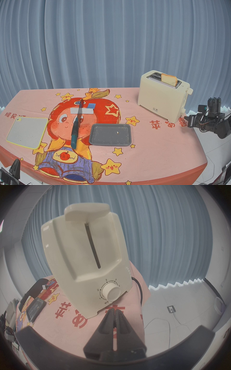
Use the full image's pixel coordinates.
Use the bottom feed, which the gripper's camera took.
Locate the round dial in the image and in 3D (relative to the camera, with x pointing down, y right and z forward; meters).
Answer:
[112, 291], at (0.022, -0.004, 0.091)

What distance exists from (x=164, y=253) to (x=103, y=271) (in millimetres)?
995

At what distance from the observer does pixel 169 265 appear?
0.778 meters

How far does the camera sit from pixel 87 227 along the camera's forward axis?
0.201 ft

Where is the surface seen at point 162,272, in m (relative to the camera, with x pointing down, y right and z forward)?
(-0.078, 0.778, 0.876)

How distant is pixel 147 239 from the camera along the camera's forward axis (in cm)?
67.9

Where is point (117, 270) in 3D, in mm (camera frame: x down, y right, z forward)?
(-11, 2, 101)

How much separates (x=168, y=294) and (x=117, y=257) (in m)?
1.246

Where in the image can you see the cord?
[141, 292]

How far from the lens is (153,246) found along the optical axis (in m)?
0.716

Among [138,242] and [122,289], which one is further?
[138,242]

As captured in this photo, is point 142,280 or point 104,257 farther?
point 142,280

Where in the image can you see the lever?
(86, 211)

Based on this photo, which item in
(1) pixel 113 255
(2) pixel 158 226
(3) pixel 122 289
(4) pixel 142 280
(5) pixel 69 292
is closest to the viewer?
(5) pixel 69 292

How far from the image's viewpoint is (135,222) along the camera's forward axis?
0.592 meters

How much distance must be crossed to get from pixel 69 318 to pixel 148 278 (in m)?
1.093

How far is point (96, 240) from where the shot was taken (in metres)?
0.074

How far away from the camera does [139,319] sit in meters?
0.089

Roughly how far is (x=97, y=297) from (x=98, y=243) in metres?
0.078

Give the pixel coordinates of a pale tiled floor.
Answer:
(187,300)

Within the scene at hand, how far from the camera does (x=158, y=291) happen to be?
3.245ft

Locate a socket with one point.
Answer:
[171,309]

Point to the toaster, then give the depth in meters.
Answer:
(84, 255), 0.070 meters
